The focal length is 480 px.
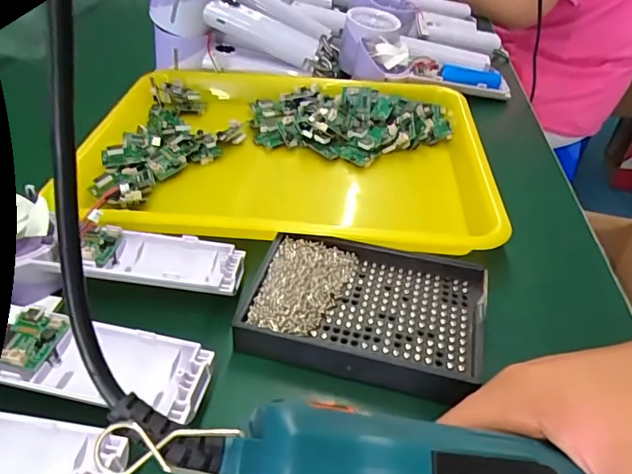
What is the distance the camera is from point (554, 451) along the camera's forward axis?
177 mm

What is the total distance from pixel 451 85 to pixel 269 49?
0.634ft

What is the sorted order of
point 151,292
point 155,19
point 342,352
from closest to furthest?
point 342,352 → point 151,292 → point 155,19

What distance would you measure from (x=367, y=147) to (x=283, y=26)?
171 millimetres

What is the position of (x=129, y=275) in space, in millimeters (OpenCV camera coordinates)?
(-109, 22, 280)

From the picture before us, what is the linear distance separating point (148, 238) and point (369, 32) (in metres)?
0.335

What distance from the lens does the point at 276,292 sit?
0.939ft

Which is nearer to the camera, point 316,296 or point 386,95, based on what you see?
point 316,296

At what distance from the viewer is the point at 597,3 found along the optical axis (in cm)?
76.5

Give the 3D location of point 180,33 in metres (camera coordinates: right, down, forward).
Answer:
(-0.133, -0.200, 0.469)

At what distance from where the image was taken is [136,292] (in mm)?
287

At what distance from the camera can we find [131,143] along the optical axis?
41.4 cm

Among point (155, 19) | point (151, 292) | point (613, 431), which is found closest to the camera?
point (613, 431)

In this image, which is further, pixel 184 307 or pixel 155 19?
pixel 155 19

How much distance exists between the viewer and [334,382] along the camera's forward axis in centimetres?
26.6

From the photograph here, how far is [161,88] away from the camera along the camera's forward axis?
18.50 inches

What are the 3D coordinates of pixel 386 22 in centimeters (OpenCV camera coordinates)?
(7.8, -23.7, 52.9)

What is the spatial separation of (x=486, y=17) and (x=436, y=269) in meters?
0.598

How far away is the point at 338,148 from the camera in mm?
431

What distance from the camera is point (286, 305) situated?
0.919 feet

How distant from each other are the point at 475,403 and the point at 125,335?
0.578ft

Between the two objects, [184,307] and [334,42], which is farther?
[334,42]

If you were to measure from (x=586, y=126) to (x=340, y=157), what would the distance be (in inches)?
28.34
